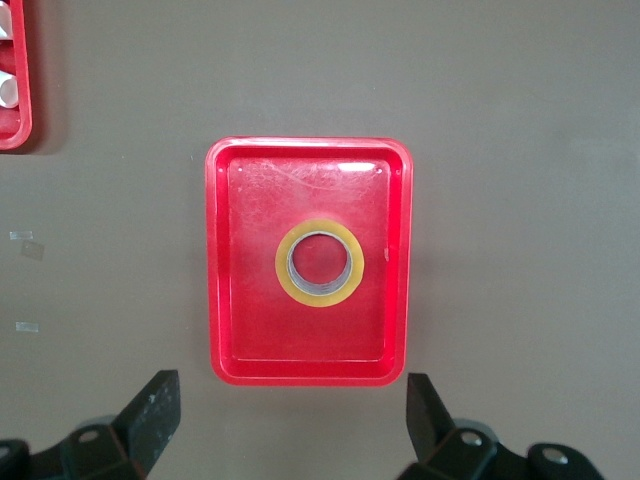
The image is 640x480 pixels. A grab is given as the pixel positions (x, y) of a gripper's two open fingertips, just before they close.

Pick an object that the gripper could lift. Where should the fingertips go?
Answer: [[338, 260], [369, 260]]

